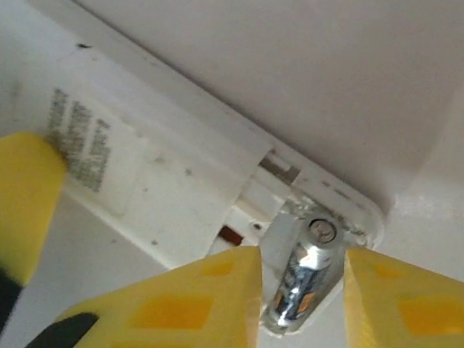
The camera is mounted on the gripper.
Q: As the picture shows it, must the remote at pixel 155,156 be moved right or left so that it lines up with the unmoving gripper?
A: Right.
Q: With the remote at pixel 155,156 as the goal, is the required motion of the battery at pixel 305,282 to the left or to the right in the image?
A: Left.
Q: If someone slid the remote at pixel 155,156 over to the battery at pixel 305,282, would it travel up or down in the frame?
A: Down.
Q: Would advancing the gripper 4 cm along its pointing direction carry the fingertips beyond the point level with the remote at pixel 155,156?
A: Yes.
